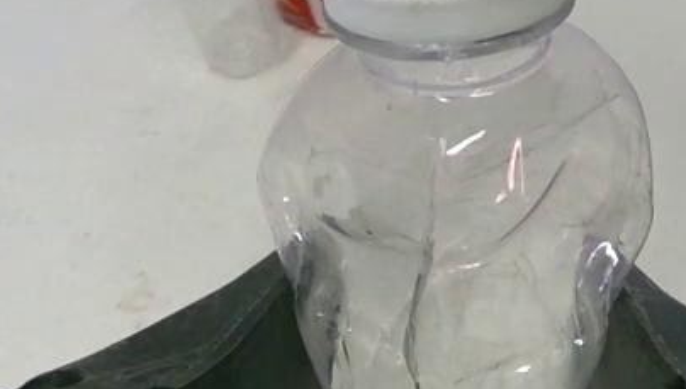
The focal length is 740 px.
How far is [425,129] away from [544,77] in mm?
17

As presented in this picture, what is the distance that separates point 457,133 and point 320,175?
21mm

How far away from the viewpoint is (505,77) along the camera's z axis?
0.086 meters

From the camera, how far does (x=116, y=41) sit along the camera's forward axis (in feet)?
1.951

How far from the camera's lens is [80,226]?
503mm

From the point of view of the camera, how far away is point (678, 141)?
19.63 inches

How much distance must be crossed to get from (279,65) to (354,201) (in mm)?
485

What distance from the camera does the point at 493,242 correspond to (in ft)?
0.303

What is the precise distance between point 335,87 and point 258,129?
17.44 inches

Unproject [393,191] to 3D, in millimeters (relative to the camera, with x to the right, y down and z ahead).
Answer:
(7, 0, 93)

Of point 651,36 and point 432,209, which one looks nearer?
point 432,209

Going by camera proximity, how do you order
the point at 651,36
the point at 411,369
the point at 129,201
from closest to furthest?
the point at 411,369 → the point at 129,201 → the point at 651,36

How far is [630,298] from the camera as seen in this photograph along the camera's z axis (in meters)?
0.101

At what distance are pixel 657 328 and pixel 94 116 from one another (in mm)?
515

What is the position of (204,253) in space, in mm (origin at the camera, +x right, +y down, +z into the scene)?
(-83, 36, 484)

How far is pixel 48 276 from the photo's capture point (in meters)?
0.485

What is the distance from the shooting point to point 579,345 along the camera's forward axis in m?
0.100

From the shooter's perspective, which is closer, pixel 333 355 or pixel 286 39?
pixel 333 355

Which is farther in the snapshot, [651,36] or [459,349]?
[651,36]

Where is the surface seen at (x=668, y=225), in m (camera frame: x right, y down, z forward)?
(0.216, 0.021, 0.462)

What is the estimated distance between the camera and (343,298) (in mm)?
104

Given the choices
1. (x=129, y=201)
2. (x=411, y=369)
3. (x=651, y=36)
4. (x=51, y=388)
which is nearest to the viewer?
(x=51, y=388)

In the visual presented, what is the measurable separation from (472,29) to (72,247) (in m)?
0.453
